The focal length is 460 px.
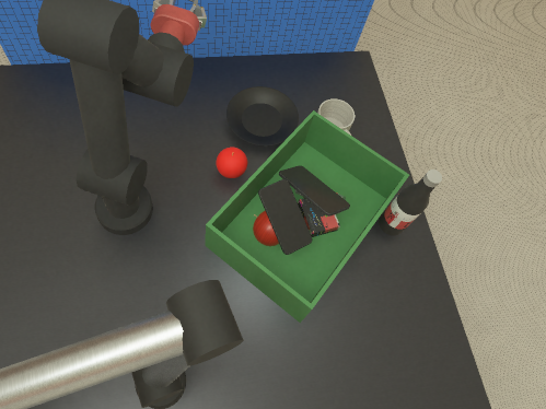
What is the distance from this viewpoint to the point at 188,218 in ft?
3.413

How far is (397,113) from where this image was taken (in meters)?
2.285

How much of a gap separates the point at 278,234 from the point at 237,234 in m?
0.116

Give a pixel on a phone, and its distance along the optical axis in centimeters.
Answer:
(314,190), 99.0 centimeters

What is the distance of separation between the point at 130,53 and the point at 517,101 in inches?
91.37

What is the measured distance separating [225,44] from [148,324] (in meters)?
1.024

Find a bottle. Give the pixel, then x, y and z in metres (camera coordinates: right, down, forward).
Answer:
[408,203], at (0.278, -0.002, 0.963)

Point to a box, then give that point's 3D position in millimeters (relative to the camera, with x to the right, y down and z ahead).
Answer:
(317, 219), at (101, 32, 1048)

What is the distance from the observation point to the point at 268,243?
0.987 meters

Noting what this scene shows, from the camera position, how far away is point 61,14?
1.872 ft

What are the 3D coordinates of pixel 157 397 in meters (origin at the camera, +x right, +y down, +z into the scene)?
(-0.181, 0.300, 0.726)

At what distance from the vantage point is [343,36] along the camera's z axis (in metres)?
1.410

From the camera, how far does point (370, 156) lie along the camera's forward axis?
41.39 inches

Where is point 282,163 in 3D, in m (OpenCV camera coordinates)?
(0.024, -0.100, 1.113)

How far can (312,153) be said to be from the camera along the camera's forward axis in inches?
45.54

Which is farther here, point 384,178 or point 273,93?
point 273,93

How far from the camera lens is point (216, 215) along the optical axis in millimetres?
921

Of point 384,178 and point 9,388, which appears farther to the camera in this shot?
point 384,178

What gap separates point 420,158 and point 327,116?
1120mm
